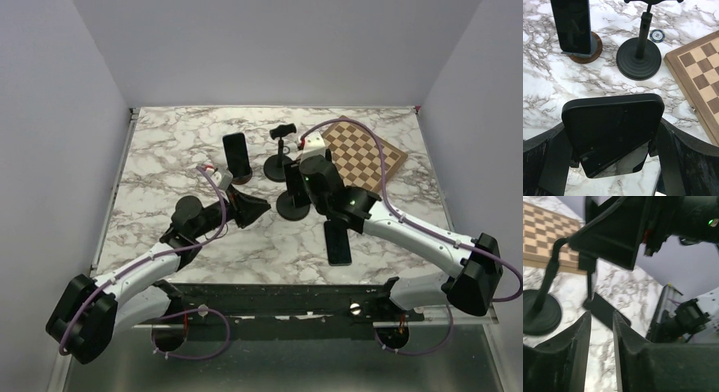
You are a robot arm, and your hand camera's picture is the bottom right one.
Input: What advance is still needed to bring the fingertips level with the phone stand at (534, 312) (centimetres)? A rough figure will do. Number only.
Output: 10
Input: How far must the arm move sideways so the gripper is aligned with the phone stand at (534, 312) (centimetres)? A rough figure will do.
Output: left by 15
